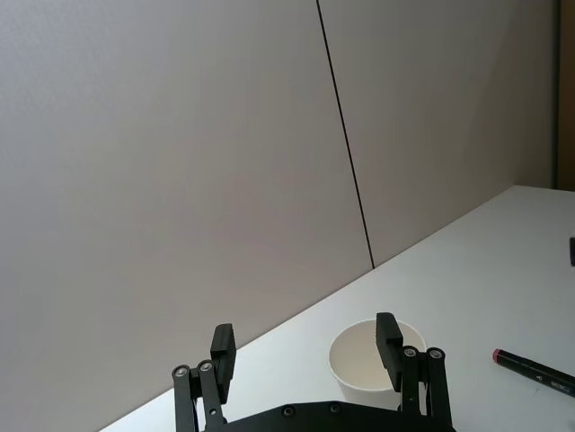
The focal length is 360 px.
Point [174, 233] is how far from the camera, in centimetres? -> Point [174, 233] sits about 45.9 cm away.
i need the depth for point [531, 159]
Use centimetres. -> Somewhere near 83.8 cm.
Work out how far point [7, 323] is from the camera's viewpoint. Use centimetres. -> Depth: 38.6 cm.
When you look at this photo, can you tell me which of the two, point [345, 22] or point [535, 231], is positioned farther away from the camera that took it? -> Point [535, 231] lies farther out.
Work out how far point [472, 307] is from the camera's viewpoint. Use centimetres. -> Looks like 48.5 cm.
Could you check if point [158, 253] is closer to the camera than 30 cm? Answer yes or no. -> No
